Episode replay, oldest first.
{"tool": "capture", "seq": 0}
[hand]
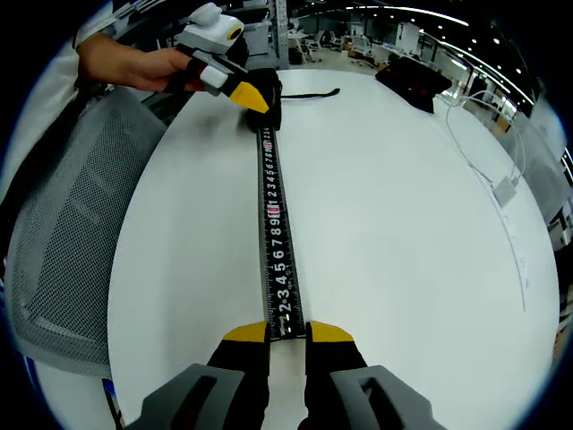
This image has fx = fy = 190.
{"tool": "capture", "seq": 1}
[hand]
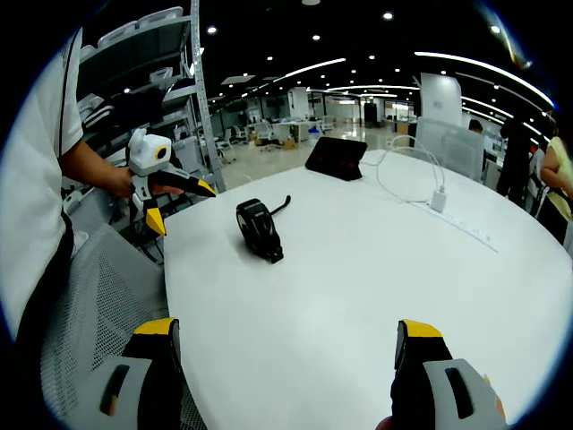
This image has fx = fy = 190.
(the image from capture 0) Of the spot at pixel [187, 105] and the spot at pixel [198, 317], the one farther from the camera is the spot at pixel [187, 105].
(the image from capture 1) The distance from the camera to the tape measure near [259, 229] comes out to 29.4 centimeters.
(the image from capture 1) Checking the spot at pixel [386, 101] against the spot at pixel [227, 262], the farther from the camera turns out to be the spot at pixel [386, 101].
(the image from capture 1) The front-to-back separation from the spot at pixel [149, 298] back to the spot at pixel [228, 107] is 456.4 centimeters.
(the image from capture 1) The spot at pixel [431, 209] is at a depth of 38.6 centimeters.
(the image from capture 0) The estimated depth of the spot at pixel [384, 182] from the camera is 19.2 centimeters.
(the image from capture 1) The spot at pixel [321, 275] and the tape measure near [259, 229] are 11.7 centimeters apart.
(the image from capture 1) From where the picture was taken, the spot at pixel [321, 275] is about 27.1 centimeters away.
